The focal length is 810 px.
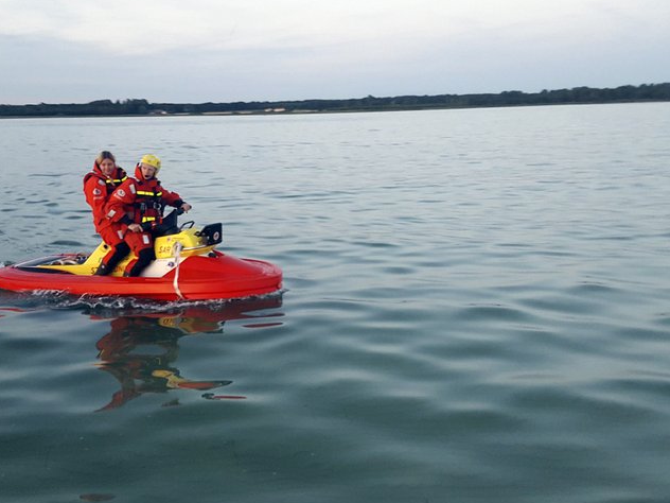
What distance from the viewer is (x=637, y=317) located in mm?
9042

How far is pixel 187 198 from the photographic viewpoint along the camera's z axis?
22071 millimetres

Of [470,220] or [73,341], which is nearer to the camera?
[73,341]

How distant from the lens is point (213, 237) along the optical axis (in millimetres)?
10607

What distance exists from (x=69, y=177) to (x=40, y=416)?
22.8 meters

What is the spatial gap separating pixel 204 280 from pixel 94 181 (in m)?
1.96

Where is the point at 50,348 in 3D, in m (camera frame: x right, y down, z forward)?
(-2.93, 1.00, 8.16)

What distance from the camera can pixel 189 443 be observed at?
581 centimetres

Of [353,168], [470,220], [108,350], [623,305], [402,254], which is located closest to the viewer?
[108,350]

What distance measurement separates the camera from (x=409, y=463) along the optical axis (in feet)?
18.0

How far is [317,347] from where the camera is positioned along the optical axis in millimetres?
8176

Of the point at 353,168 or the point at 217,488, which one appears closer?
the point at 217,488

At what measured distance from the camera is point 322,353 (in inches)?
314

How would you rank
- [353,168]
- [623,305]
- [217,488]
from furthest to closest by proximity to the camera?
[353,168] > [623,305] > [217,488]

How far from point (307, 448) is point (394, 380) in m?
1.62

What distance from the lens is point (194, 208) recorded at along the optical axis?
1985cm

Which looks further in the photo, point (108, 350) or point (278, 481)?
point (108, 350)

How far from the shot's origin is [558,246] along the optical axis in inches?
526

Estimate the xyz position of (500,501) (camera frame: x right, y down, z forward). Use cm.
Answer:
(101, 153, 500)

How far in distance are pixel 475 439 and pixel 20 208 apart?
16575 millimetres

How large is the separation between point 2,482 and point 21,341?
3.50m

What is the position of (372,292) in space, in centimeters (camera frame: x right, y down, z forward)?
(49, 53, 1058)

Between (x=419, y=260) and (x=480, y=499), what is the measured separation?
25.5 ft
